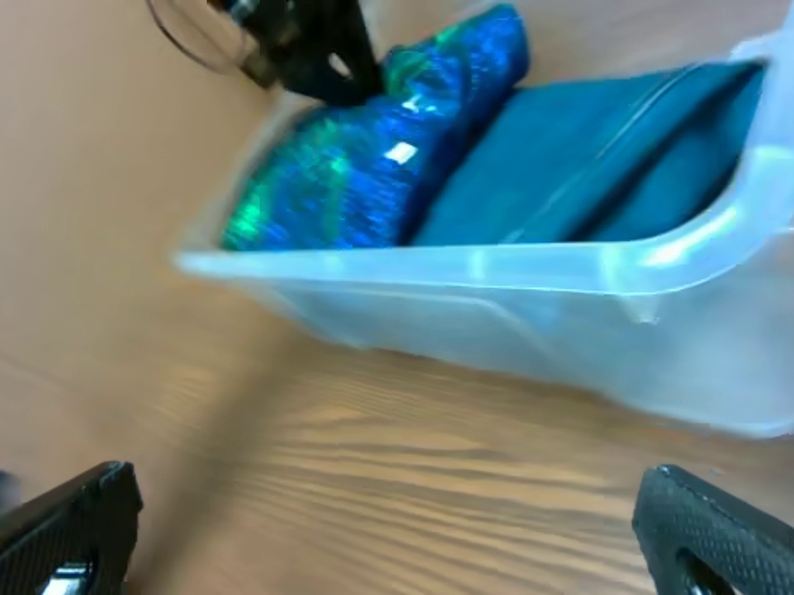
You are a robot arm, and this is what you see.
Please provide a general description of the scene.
A translucent bin rests on a brown surface with a visible grain. Inside it are a shiny blue and green item and a teal fabric item, with a black object at the top of the view. Two dark gripper fingers appear at the lower corners.

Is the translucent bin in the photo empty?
No, it is not.

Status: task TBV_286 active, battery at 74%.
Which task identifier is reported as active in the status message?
TBV_286

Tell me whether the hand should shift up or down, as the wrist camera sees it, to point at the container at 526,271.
I'd say up.

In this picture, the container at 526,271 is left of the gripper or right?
I'd say right.

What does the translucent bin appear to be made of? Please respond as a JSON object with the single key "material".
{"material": "plastic"}

